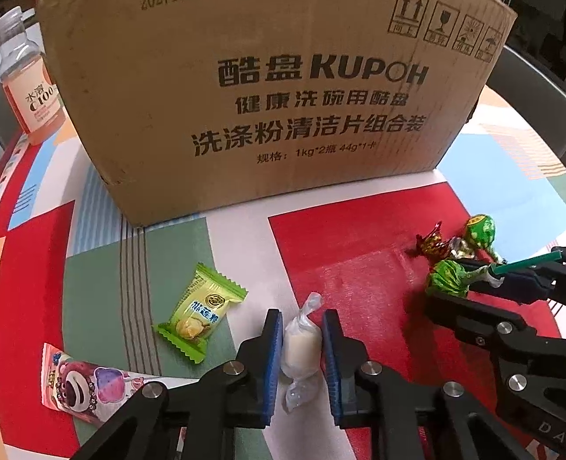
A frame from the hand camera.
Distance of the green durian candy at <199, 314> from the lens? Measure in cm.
Looks like 11.6 cm.
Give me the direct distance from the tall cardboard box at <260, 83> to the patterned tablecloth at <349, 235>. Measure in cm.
Close to 10.0 cm.
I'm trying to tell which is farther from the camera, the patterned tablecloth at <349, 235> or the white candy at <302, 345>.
The patterned tablecloth is farther.
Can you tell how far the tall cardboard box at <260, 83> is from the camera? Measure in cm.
Depth: 9.9 cm.
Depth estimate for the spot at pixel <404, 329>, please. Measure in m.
Depth: 0.127 m.
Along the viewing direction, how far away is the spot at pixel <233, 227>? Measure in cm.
It's roughly 15.9 cm from the lens.
